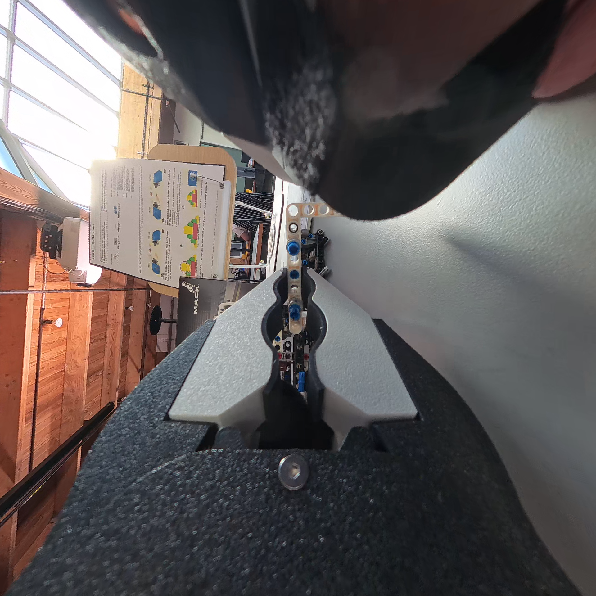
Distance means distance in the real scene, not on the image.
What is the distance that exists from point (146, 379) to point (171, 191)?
611 millimetres

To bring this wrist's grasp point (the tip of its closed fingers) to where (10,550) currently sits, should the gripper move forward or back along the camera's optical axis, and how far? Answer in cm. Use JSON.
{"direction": "forward", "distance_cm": 275.8}

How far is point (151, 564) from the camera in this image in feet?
0.13

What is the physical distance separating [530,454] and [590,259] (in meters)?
0.05

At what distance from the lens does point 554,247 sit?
0.07m

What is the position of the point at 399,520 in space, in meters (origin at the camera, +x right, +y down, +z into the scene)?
(0.018, 0.039, 0.043)

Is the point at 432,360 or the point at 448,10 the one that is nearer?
the point at 448,10

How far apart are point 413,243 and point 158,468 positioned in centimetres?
12.9

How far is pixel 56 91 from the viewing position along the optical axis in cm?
499.1

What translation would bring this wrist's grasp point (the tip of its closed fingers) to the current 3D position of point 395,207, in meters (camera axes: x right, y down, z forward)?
(0.020, -0.004, -0.101)

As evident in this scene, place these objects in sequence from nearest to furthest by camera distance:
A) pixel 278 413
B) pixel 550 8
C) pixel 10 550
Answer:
pixel 550 8 < pixel 278 413 < pixel 10 550

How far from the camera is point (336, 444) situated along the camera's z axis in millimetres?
108

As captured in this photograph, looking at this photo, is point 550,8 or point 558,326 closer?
point 550,8

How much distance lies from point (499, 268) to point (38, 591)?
128 millimetres

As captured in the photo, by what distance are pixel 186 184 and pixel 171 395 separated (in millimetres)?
595

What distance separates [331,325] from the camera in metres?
0.09

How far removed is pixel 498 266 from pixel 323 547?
0.09 m

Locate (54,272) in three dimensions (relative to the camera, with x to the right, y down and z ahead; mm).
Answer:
(-3416, -360, 3512)

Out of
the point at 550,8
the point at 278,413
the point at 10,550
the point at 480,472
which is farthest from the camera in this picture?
the point at 10,550

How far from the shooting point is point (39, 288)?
3373 millimetres

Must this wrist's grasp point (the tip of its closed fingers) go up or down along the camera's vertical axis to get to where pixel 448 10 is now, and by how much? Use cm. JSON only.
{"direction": "up", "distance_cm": 2.3}

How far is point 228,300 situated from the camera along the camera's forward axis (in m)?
0.49

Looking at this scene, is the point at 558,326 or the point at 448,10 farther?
the point at 558,326

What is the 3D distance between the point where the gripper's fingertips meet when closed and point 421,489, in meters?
0.12

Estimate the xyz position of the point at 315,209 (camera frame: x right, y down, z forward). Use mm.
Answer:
(9, -45, 126)

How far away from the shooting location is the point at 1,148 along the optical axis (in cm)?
431.7

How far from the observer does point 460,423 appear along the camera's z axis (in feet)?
0.20
